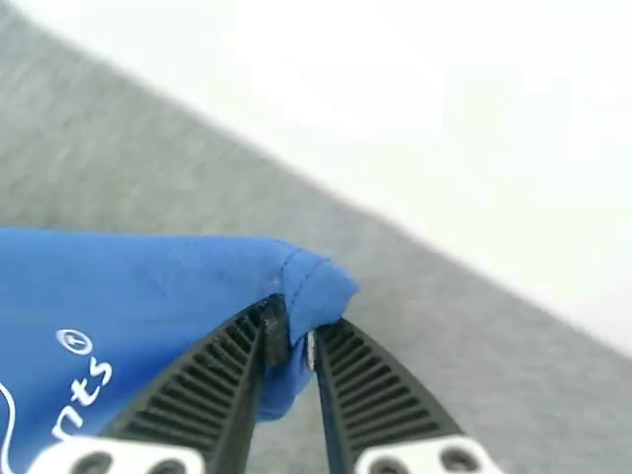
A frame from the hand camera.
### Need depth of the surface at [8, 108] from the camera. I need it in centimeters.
36.7 cm

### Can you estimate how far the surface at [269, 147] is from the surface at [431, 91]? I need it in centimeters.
17.9 cm

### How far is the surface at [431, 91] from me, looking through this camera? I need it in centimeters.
46.7 cm

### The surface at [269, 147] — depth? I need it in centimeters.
45.8 cm

